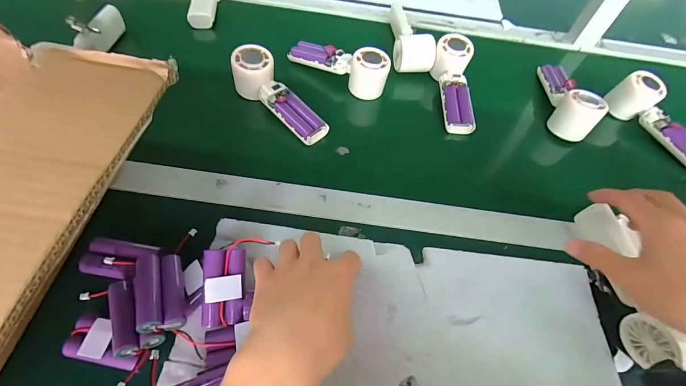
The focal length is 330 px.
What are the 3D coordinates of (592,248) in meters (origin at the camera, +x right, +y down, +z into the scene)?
(0.212, 0.047, 0.279)

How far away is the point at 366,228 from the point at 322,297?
0.545 feet

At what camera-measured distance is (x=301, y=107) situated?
17.65 inches

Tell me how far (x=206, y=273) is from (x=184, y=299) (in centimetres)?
2.9

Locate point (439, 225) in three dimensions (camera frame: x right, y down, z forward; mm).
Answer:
(114, 38, 387)

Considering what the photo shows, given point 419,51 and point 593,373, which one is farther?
point 419,51

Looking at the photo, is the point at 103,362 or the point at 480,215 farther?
the point at 480,215

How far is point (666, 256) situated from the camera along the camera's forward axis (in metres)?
0.237

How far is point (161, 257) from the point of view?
0.305m

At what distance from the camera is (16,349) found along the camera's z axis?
28.5 centimetres

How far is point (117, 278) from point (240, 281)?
0.390ft

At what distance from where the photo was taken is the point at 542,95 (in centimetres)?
54.7

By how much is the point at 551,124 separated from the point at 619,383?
34.5 centimetres

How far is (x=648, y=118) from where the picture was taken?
50.0cm

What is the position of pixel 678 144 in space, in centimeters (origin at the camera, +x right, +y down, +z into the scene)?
(49.6, -7.2, 48.7)

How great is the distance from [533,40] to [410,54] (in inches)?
11.89

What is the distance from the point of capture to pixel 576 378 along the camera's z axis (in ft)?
0.994

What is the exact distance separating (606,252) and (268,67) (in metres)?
0.429

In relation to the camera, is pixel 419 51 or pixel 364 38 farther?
pixel 364 38

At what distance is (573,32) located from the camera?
62.2 centimetres

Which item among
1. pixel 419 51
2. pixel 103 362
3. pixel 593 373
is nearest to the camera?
pixel 103 362

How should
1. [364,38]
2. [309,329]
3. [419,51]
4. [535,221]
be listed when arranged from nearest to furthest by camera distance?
[309,329]
[535,221]
[419,51]
[364,38]

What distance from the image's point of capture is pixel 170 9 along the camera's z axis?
22.64 inches
